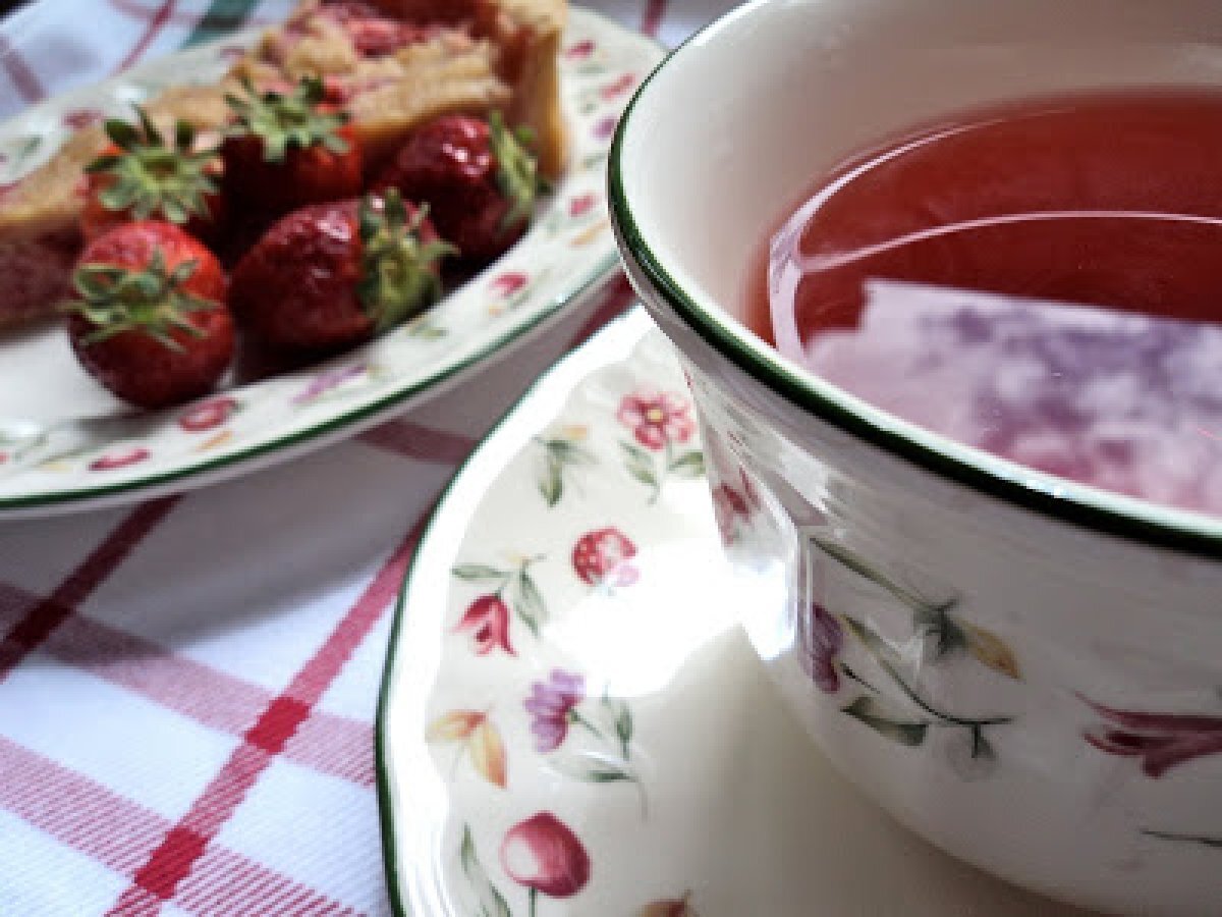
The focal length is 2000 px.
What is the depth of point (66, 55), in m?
0.495
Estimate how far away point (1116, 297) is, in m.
0.222
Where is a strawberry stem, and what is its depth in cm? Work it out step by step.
Location: (136, 301)
Edges: (69, 304), (212, 305)
Span in pixels = sqrt((212 - 69)**2 + (305 - 304)**2) = 143 px
Real span ~ 2.6 cm
Depth = focal length * real span / span in pixels = 2000 * 2.6 / 143 = 36.4 cm
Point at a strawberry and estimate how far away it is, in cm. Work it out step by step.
Location: (337, 274)
Edges: (232, 306), (442, 243)
Span in pixels = sqrt((442 - 232)**2 + (306 - 243)**2) = 219 px
Real span ~ 4.1 cm
Depth = focal length * real span / span in pixels = 2000 * 4.1 / 219 = 37.4 cm
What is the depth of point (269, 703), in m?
0.285
